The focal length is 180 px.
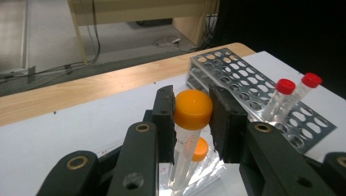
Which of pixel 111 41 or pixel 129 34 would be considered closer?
pixel 111 41

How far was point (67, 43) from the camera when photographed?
1.75 metres

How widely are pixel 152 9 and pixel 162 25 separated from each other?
80.0cm

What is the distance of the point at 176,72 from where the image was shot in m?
0.47

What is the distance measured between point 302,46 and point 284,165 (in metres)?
1.15

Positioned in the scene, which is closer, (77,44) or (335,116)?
(335,116)

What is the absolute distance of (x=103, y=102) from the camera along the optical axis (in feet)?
1.12

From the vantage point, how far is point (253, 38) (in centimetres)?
120.0

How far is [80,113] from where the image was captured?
0.32m

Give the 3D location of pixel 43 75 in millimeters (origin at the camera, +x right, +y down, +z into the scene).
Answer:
(-998, -171, 1361)

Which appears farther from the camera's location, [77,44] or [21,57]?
[77,44]

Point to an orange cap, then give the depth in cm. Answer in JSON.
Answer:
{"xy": [193, 110], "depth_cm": 9.7}

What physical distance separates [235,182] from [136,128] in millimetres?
244

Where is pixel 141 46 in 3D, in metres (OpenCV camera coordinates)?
(-0.325, -0.532, 1.832)

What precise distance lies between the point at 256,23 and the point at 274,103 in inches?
44.18

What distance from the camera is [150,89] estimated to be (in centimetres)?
38.0

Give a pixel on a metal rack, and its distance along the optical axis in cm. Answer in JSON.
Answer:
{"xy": [227, 69], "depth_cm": 34.0}

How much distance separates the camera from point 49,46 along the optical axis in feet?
5.52

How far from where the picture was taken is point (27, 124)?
28.8cm
